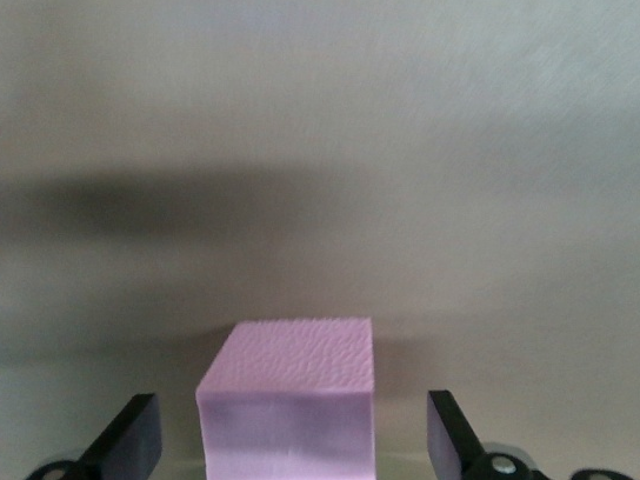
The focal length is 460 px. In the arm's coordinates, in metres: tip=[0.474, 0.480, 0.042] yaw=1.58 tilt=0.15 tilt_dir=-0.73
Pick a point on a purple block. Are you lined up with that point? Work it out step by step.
Purple block: pixel (284, 394)
Spot straight below the gripper: (295, 398)
Gap right in the image ~ 0.000 m
Gap up in the image ~ 0.015 m
Image right, in the arm's axes = (cos(yaw), sin(yaw)) = (cos(1.58), sin(1.58)) = (-0.009, 1.000)
Image up, in the arm's axes = (-sin(yaw), cos(yaw)) = (-1.000, -0.009)
Move = gap right * image right + gap up * image up = 0.000 * (-0.009, 1.000) + 0.015 * (-1.000, -0.009) = (-0.015, 0.000) m
Goal = tip + move = (0.474, 0.480) + (-0.015, 0.000) = (0.459, 0.480) m
Distance to move = sqrt((-0.015)**2 + 0.000**2) = 0.015 m
Lined up (within 0.02 m)? 0.015 < 0.02, so yes
